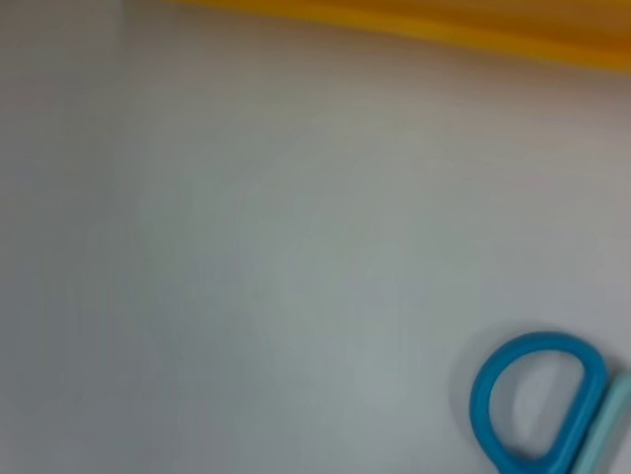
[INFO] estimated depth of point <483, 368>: 20 centimeters
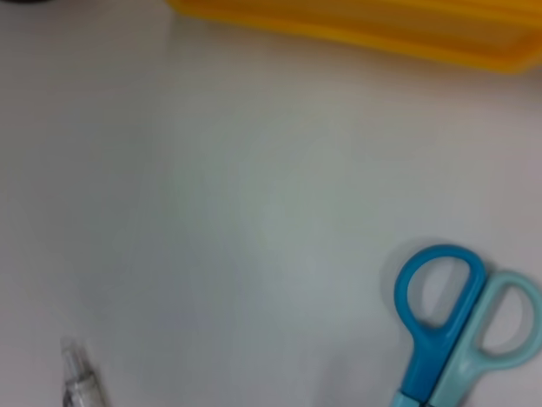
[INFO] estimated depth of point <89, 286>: 20 centimeters
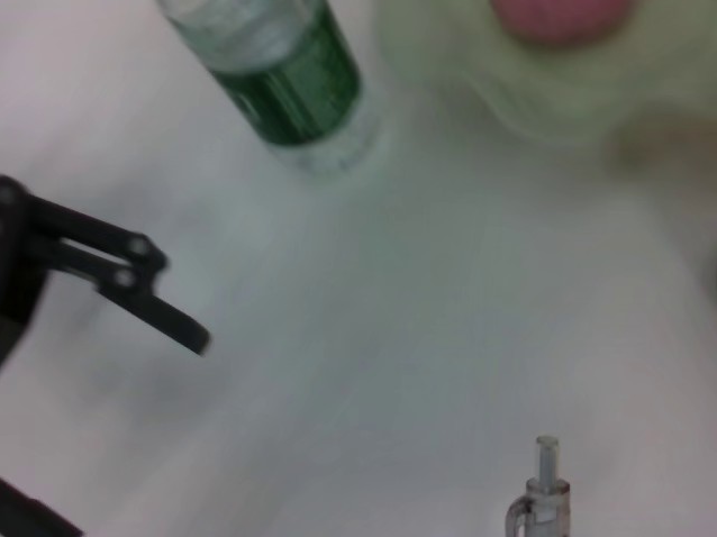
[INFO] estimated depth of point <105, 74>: 43 centimeters
